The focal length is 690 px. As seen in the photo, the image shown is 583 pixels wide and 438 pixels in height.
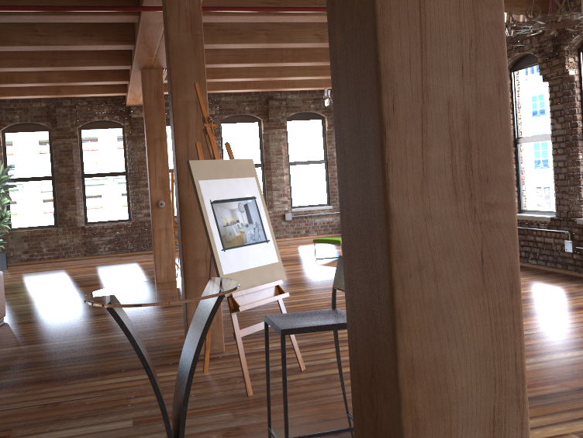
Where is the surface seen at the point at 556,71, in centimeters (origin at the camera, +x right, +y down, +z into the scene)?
(322, -179, 821)

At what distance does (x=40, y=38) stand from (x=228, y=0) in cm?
246

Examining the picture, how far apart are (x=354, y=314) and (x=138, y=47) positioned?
735cm

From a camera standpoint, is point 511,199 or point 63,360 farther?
point 63,360

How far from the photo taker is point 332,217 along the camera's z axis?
51.3 ft

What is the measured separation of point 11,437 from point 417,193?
3596 mm

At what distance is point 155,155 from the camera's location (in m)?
9.85

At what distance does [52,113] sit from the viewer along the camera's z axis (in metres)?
14.0

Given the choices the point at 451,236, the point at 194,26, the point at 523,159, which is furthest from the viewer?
the point at 523,159

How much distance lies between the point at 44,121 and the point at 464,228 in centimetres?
1383

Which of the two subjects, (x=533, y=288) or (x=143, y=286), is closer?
(x=143, y=286)

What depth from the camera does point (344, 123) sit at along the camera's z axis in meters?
1.52

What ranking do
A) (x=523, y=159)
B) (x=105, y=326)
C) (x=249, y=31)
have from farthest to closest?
(x=523, y=159), (x=249, y=31), (x=105, y=326)

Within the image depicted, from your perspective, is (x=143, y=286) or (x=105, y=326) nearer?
(x=143, y=286)

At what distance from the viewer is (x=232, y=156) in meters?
5.08

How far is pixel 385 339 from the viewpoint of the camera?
1391 millimetres

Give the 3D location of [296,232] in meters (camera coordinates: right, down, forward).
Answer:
(0.11, 0.30, 15.44)

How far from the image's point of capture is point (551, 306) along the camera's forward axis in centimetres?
661

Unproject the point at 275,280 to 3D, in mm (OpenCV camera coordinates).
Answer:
(-115, 447, 5034)

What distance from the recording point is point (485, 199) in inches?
54.6

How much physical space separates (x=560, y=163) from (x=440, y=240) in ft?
25.0

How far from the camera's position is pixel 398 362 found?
1.35 m

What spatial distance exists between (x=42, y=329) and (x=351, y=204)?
21.1ft
